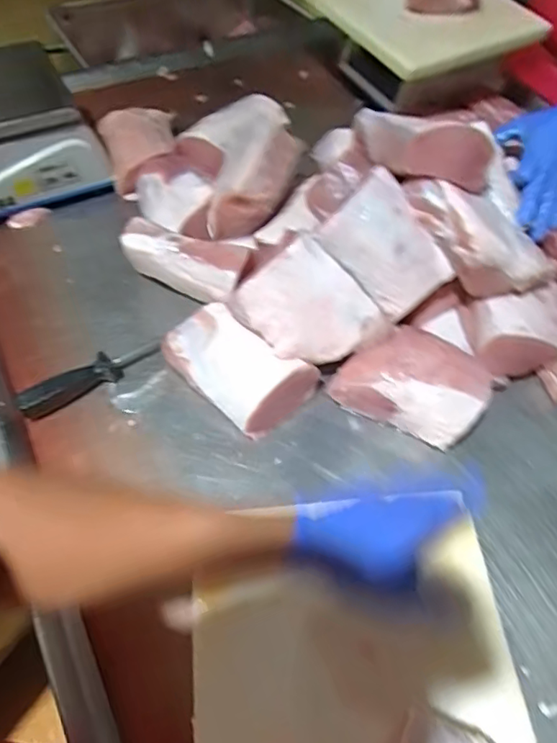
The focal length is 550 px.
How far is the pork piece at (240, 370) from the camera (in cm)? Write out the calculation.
Edges: (188, 317), (293, 413)
Actual span ~ 18.0 cm
Apparent span = sqrt((293 - 188)**2 + (413 - 317)**2) = 142 px
Depth = focal length * actual span / apparent span = 550 * 18.0 / 142 = 69.7 cm
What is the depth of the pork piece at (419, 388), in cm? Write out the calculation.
Edges: (350, 357), (483, 414)
Actual span ~ 18.1 cm
Apparent span = sqrt((483 - 350)**2 + (414 - 357)**2) = 145 px
Depth = focal length * actual span / apparent span = 550 * 18.1 / 145 = 68.7 cm
